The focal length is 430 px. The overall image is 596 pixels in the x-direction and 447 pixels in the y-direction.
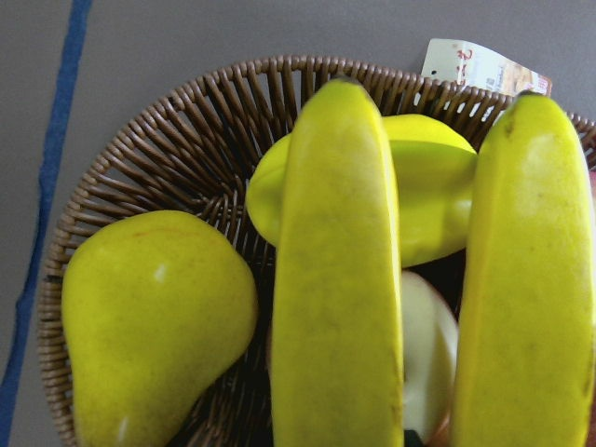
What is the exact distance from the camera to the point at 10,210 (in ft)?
0.726

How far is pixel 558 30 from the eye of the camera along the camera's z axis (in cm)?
23.9

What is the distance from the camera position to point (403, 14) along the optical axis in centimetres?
23.4

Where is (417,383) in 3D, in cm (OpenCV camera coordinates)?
(4.2, 5.7, 15.1)

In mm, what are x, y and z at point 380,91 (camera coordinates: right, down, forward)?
(36, -58, 190)

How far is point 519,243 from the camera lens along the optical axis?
0.419ft

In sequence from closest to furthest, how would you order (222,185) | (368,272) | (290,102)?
1. (368,272)
2. (290,102)
3. (222,185)

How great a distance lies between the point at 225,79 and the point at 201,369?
11.7cm

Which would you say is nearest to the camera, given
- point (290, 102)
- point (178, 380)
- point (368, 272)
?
point (368, 272)

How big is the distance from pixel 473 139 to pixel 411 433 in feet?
0.440

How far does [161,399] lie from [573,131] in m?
0.162

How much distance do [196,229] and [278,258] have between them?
5.6 centimetres

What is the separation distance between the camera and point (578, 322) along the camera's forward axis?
0.401 ft

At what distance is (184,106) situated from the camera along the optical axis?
0.610 ft

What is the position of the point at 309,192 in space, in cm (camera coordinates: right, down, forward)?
(0.3, -0.8, 11.6)

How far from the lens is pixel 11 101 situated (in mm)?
222

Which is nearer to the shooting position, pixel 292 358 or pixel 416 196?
pixel 292 358

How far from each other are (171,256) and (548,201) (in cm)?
12.3

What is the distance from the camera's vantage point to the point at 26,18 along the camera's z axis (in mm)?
223

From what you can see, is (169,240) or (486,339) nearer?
(486,339)

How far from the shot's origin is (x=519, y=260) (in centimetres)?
12.7

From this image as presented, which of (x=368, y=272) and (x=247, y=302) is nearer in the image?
(x=368, y=272)

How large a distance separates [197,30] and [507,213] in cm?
18.1
